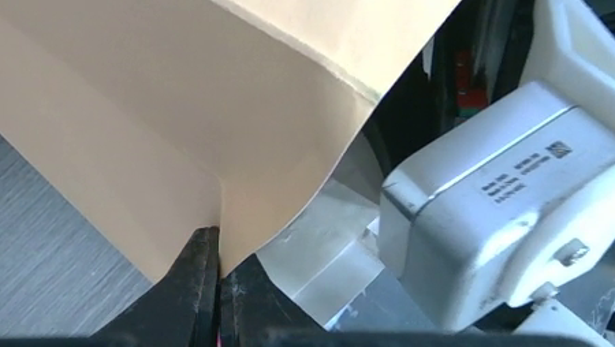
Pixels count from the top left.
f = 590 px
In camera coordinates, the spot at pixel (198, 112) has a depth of 12.7cm.
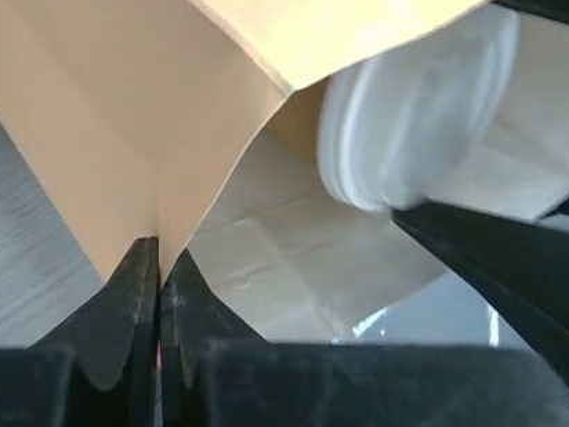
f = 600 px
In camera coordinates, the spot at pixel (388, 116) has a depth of 19.6cm.
